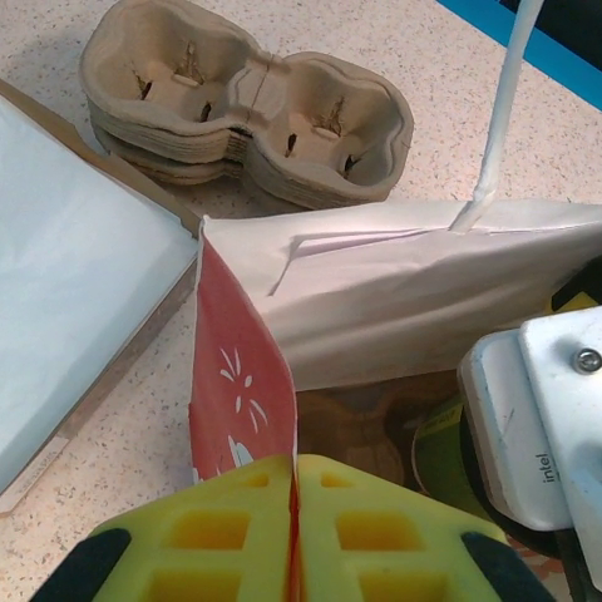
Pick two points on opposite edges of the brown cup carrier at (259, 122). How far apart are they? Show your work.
True size ~ 21.0 cm
Edge pixels: (83, 56), (399, 176)
Size in pixels = sqrt((399 - 83)**2 + (176 - 56)**2) = 338 px
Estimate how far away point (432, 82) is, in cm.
47.2
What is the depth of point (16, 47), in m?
0.399
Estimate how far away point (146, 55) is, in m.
0.334
